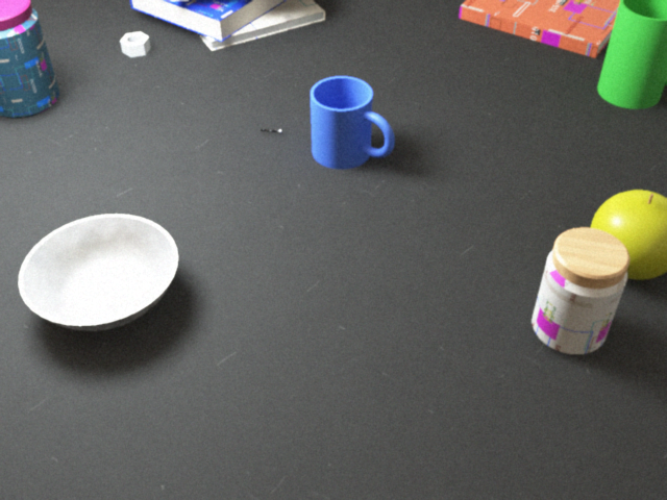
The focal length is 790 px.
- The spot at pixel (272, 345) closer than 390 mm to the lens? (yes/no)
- No
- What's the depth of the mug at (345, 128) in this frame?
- 825 mm or so.
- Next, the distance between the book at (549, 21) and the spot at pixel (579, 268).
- Just about 557 mm.
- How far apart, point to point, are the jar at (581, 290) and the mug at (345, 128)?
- It comes to 316 mm.
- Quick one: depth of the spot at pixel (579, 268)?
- It's 614 mm away.
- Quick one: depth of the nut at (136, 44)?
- Roughly 1025 mm.
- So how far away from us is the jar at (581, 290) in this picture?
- 621 mm, roughly.
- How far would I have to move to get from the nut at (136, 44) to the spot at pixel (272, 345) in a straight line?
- I'd say 528 mm.
